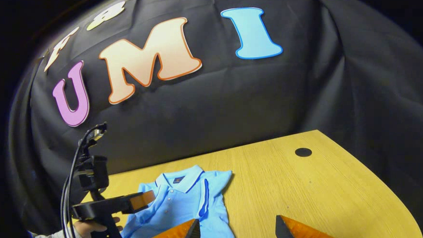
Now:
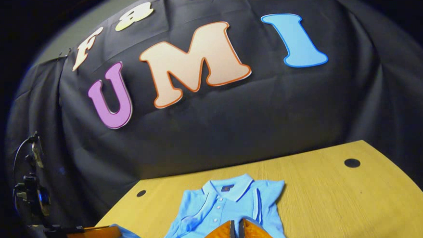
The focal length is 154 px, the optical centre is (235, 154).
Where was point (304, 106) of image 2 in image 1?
[254, 97]
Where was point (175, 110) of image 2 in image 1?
[129, 105]
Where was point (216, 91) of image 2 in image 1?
[167, 85]
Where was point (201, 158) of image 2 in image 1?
[154, 152]
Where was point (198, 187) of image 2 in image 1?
[152, 180]
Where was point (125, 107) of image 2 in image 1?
[83, 105]
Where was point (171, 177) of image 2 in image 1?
[128, 171]
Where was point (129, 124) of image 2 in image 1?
[86, 121]
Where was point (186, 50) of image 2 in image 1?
[141, 46]
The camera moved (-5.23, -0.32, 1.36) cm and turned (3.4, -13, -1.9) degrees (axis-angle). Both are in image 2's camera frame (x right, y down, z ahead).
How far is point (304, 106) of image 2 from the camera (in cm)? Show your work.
Same point in image 1: (254, 97)
Lens distortion: too large to triangulate
Depth: about 46.1 cm
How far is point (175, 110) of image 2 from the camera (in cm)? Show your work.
Same point in image 1: (129, 105)
Lens distortion: too large to triangulate
Depth: about 48.5 cm
